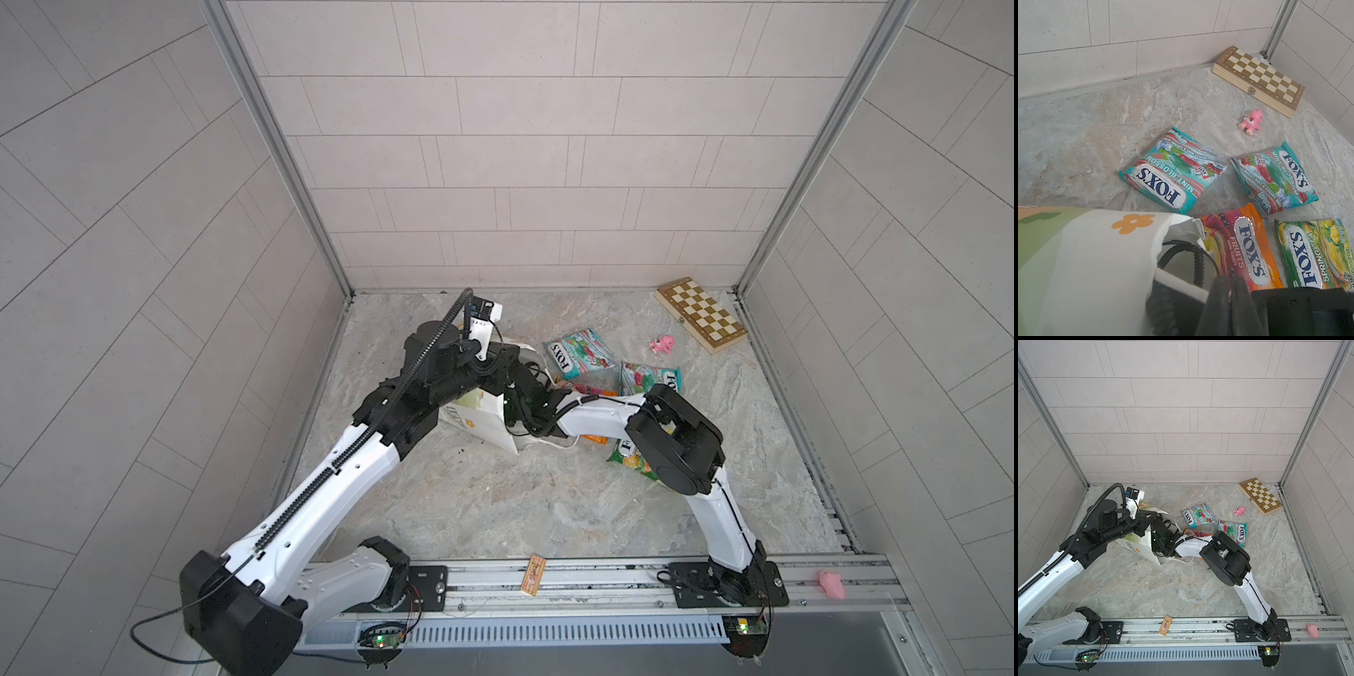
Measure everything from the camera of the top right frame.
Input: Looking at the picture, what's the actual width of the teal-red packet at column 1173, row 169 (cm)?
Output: 11.9 centimetres
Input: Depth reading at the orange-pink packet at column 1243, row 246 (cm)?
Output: 43.5 centimetres
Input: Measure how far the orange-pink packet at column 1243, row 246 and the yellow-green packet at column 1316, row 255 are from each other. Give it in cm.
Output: 12.8 centimetres
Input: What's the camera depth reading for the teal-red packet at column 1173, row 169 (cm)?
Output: 45.8 centimetres
